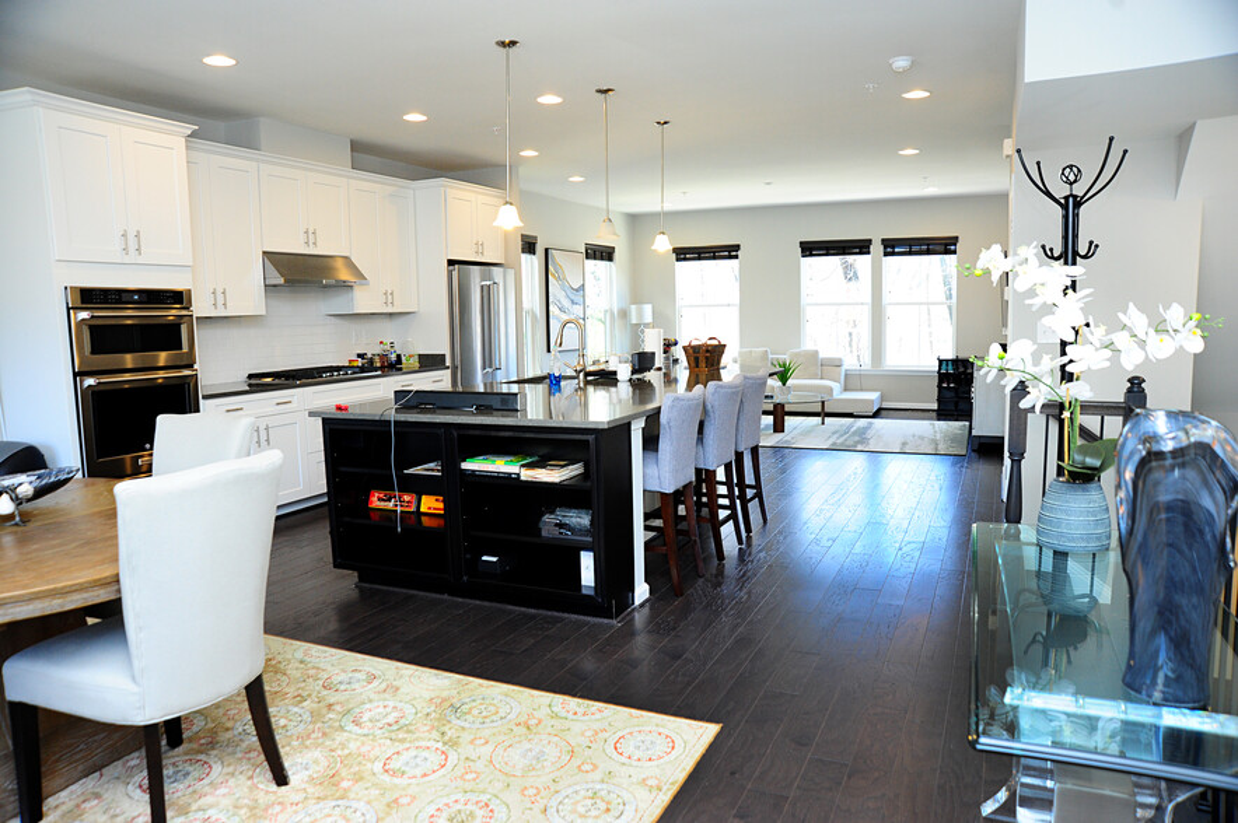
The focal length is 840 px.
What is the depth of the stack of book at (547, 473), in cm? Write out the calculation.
Endpoints: (520, 469), (583, 472)
Actual size ~ 26.9 cm
Apparent size = sqrt((583 - 520)**2 + (472 - 469)**2) = 63 px
Depth = focal length * actual size / apparent size = 840 * 26.9 / 63 = 358.7 cm
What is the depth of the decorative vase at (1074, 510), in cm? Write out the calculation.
Endpoints: (1036, 521), (1111, 521)
Actual size ~ 17.9 cm
Apparent size = 1111 - 1036 = 75 px
Depth = focal length * actual size / apparent size = 840 * 17.9 / 75 = 200.5 cm
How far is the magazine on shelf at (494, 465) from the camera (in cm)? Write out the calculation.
Endpoints: (462, 461), (530, 463)
Actual size ~ 30.3 cm
Apparent size = sqrt((530 - 462)**2 + (463 - 461)**2) = 68 px
Depth = focal length * actual size / apparent size = 840 * 30.3 / 68 = 374.3 cm
